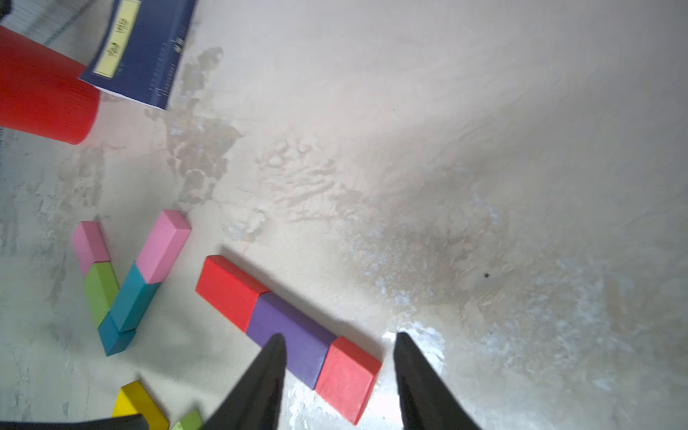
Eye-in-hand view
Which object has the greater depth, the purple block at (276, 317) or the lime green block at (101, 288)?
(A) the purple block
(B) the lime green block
(B)
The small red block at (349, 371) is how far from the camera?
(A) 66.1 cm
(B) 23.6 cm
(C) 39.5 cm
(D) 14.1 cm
(D)
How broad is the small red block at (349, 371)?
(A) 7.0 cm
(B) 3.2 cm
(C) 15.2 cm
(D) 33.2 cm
(B)
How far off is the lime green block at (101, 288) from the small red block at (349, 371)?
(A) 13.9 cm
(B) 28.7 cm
(B)
